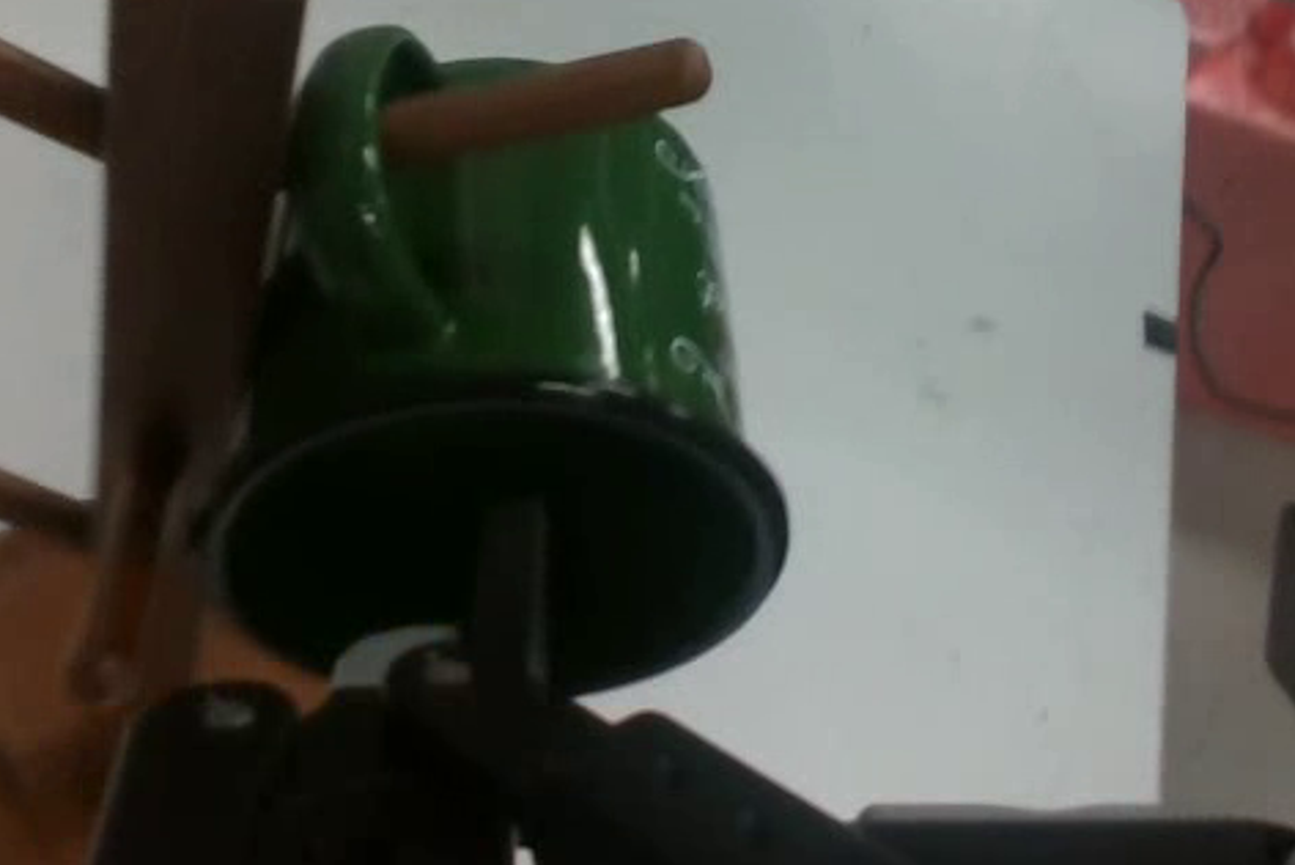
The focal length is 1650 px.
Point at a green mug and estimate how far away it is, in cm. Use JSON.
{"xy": [492, 330], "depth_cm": 23.4}
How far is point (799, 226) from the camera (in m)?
0.61
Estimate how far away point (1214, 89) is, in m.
1.15
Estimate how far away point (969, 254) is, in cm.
62.9
